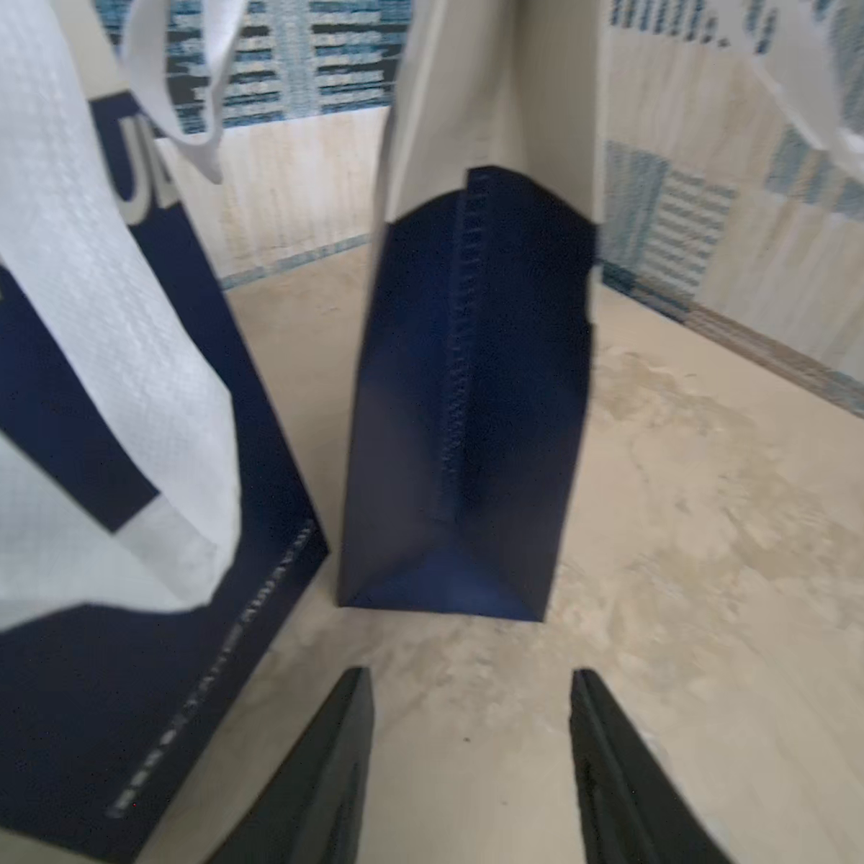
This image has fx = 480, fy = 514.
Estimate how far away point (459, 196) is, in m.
0.117
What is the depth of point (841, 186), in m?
0.386
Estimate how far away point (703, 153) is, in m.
0.449
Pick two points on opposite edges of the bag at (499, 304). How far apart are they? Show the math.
Real size ≈ 5.7 cm
Edges: (372, 292), (586, 313)
Size in the image = √((586 − 372)² + (313 − 292)²) = 215 px
